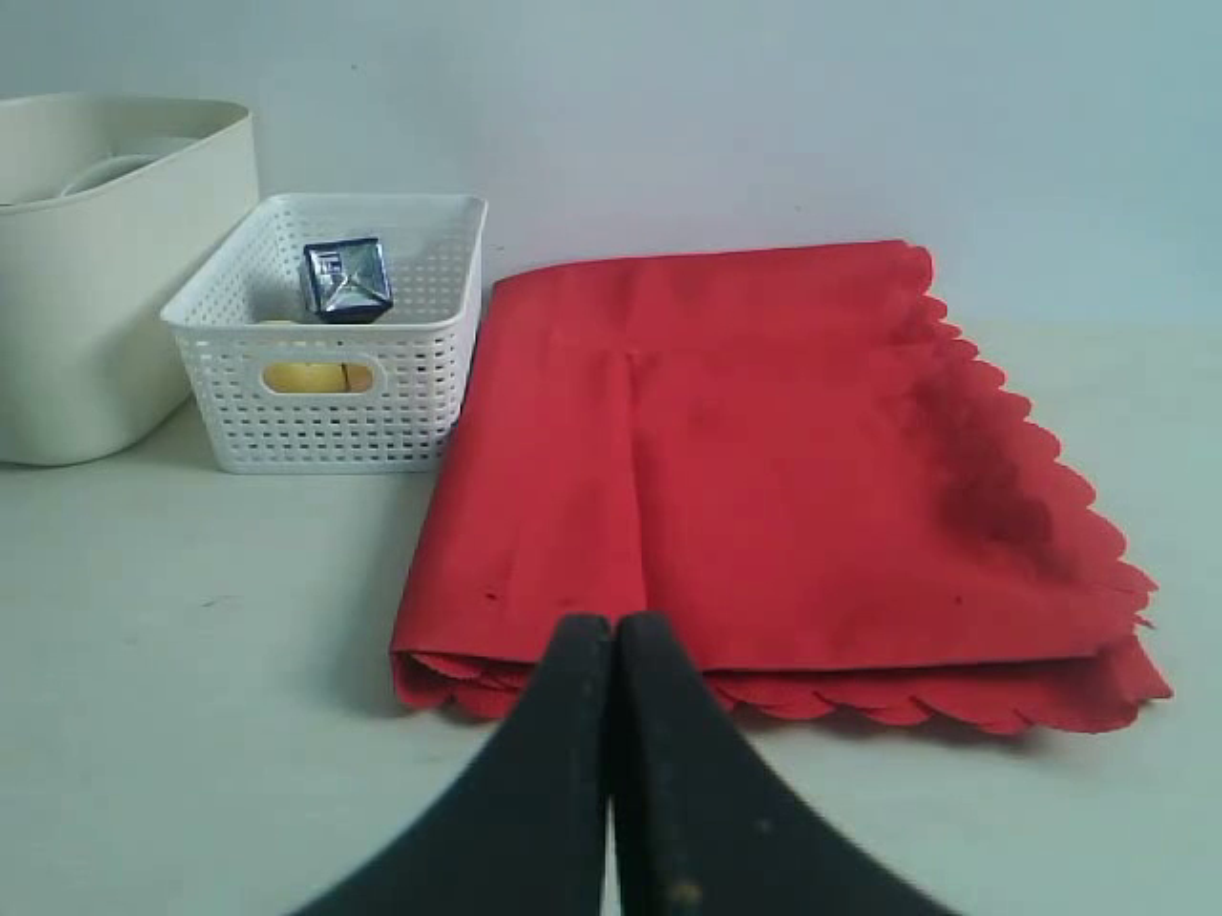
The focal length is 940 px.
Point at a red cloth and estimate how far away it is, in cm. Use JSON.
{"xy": [757, 447], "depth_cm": 50.3}
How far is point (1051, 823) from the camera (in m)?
0.318
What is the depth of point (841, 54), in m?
0.599
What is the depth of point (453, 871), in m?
0.065
